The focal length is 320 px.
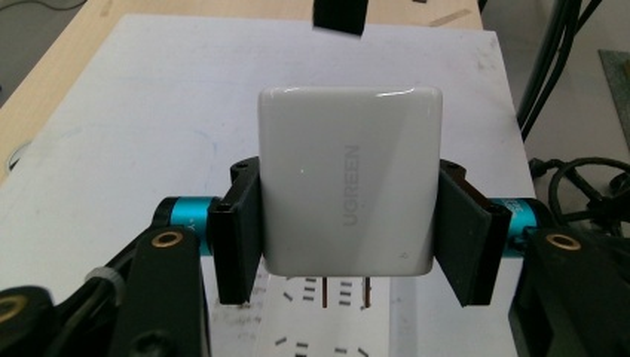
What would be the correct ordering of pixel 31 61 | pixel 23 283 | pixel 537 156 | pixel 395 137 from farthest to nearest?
pixel 31 61
pixel 537 156
pixel 23 283
pixel 395 137

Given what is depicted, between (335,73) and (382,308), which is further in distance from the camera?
(335,73)

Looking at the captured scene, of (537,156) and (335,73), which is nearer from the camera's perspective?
(335,73)

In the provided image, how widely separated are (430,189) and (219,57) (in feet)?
1.22

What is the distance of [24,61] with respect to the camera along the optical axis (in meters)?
1.41

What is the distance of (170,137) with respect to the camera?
0.33 m

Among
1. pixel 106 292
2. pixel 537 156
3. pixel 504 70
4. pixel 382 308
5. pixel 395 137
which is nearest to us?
pixel 106 292

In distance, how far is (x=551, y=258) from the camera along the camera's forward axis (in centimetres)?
6.2

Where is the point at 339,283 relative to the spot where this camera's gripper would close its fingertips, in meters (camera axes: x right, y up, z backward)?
(0.007, -0.072, -0.115)

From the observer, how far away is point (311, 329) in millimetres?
212

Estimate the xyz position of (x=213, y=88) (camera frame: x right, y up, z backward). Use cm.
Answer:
(-11.6, 10.3, -36.7)

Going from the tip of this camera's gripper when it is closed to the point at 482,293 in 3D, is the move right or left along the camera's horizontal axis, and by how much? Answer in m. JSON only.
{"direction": "right", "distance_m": 0.029}

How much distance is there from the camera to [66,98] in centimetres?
36.7

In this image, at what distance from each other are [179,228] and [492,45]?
1.415ft

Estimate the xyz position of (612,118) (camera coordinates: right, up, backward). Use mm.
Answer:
(1155, 234, -1243)

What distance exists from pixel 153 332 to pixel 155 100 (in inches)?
14.52

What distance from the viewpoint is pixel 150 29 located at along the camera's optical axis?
1.399ft

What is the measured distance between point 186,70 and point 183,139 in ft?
0.34

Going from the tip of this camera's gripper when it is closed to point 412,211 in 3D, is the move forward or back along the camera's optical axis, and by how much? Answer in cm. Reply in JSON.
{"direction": "back", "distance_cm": 2.3}

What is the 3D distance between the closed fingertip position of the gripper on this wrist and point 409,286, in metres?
0.17

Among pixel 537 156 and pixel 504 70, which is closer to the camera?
pixel 504 70

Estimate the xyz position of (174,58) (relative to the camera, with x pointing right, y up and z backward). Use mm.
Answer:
(-173, 148, -395)

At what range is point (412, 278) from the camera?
0.831 ft

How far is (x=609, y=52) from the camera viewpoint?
4.684ft

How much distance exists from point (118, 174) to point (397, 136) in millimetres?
313

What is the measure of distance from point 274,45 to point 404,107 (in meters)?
0.36

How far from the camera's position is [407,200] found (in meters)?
0.09
